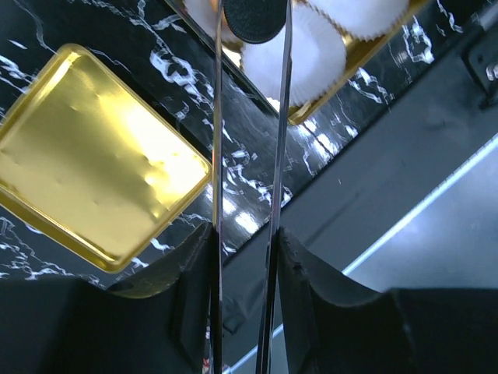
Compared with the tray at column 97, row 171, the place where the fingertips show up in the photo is lower.
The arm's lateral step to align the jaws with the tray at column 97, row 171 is 16 cm to the left.
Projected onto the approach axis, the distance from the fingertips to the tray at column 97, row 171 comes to 13 cm.
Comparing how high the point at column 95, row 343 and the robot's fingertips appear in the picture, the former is lower.
